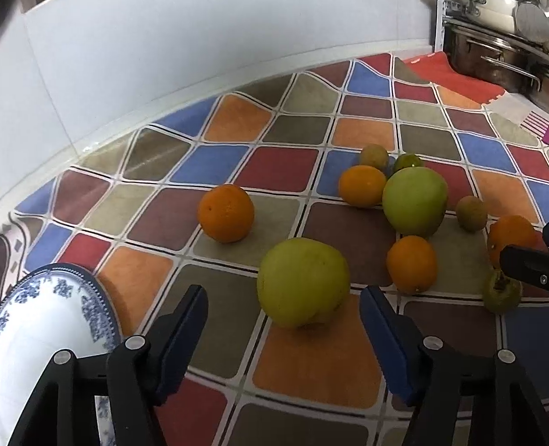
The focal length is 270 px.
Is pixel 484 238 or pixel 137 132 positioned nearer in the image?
pixel 484 238

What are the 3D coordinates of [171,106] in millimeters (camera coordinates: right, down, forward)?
(-126, -142, 295)

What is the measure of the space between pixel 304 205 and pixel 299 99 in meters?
0.20

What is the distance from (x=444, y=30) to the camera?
1.326ft

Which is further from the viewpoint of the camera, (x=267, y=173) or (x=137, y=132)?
(x=137, y=132)

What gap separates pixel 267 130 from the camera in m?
0.31

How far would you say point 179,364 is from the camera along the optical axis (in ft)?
0.25

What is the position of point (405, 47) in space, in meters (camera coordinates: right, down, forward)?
(0.270, -0.364, 0.433)

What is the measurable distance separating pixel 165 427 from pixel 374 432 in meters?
0.11

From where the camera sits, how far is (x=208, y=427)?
113 millimetres

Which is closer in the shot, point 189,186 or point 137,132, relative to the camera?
point 189,186

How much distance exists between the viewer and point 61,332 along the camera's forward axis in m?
0.15

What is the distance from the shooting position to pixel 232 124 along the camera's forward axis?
0.32 metres

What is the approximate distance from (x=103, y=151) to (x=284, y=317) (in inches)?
10.94

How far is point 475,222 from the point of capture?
0.16 m

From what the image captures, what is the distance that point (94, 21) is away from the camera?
186mm

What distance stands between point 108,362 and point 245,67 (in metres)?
0.36

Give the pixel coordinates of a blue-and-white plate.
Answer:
[46,343]
